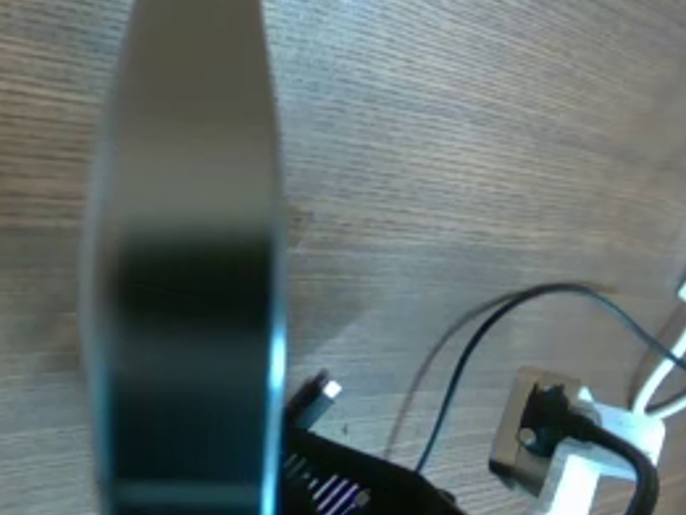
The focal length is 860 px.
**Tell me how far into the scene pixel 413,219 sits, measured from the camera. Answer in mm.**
It's 342 mm away.

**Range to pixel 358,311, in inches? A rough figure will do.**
That's 14 in.

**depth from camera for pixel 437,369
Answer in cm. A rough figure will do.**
I'd say 42 cm.

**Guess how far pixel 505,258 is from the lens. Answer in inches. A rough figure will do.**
Maybe 16 in.

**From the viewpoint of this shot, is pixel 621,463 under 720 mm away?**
yep

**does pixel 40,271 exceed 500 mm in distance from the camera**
nope

